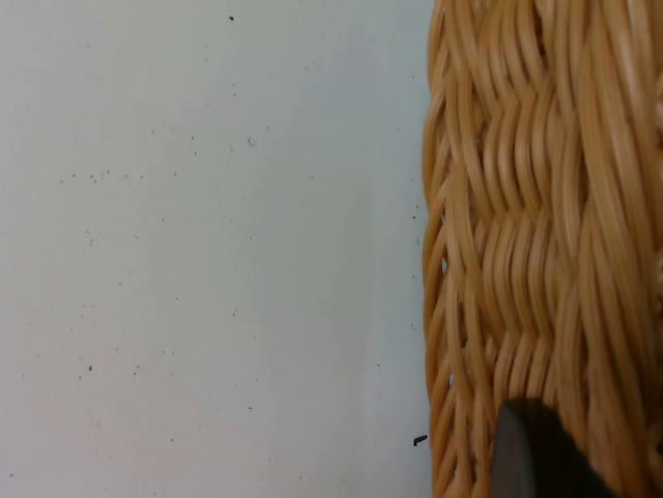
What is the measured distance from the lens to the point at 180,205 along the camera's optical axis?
22.8cm

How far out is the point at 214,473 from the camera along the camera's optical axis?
232 mm

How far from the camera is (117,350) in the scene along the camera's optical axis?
21.8 centimetres

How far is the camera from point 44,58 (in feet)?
0.673

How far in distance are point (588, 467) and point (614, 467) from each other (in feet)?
0.098

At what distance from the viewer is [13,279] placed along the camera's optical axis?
200 mm

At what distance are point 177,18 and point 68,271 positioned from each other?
0.098 meters

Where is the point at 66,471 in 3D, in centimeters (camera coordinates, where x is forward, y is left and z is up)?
(20.8, 8.7, -6.9)

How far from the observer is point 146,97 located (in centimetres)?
22.4

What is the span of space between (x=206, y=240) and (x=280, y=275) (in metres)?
0.031

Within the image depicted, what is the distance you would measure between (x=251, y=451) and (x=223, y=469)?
12 mm

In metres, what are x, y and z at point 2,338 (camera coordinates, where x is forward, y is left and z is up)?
(0.197, 0.102, -0.024)

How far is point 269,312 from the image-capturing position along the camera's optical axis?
0.240m

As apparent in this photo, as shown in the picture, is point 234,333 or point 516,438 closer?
point 516,438

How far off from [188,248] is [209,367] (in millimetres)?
44

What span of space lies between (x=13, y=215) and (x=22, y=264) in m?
0.015

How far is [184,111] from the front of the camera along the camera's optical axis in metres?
0.230

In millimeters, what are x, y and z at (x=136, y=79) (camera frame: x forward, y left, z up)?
(223, 69, 63)

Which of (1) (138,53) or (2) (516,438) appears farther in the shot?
(1) (138,53)

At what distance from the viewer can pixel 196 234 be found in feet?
0.755
